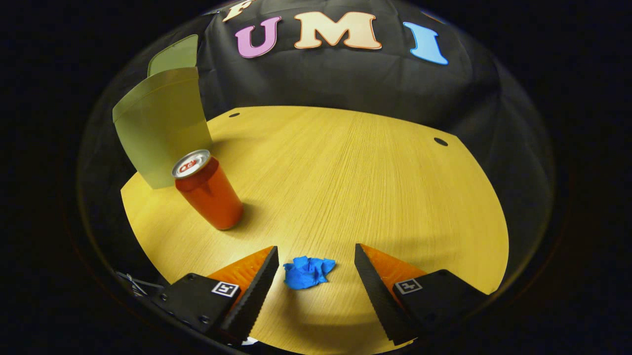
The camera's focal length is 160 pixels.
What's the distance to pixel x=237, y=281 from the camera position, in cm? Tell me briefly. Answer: Maybe 8.1 cm.
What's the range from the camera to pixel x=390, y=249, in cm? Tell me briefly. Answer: 15.9 cm from the camera.
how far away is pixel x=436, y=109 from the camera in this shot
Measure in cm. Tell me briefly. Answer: The depth is 40.8 cm.
